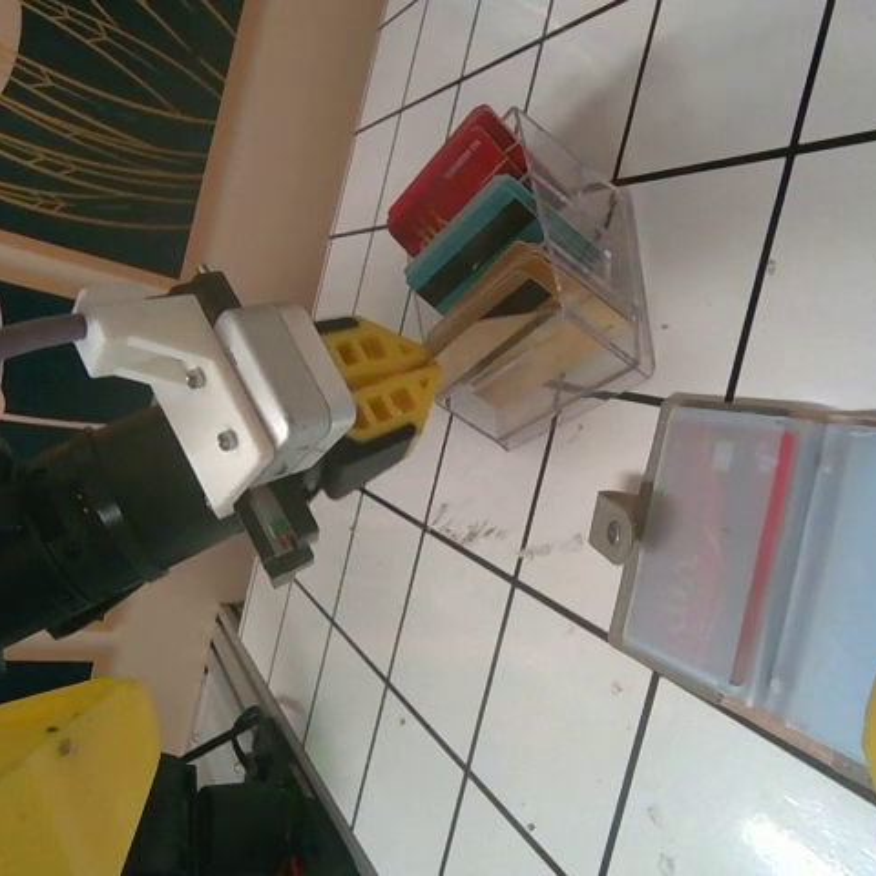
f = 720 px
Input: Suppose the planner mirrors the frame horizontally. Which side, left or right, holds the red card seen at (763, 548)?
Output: left
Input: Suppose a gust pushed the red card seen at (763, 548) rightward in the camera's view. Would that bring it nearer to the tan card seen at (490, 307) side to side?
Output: no
